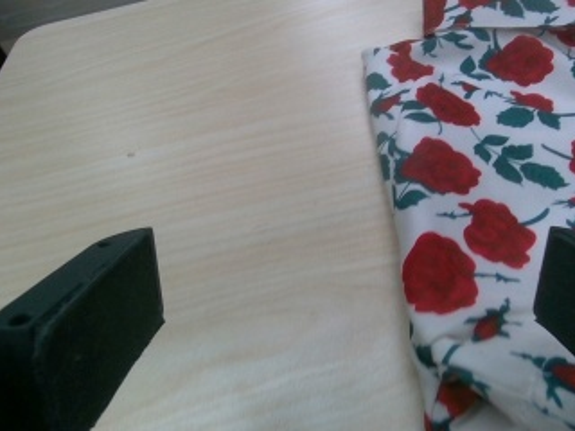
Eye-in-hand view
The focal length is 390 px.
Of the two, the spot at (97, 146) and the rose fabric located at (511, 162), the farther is the spot at (97, 146).
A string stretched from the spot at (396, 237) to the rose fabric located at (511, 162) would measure 2.6 inches.
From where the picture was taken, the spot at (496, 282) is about 5.3 inches away.
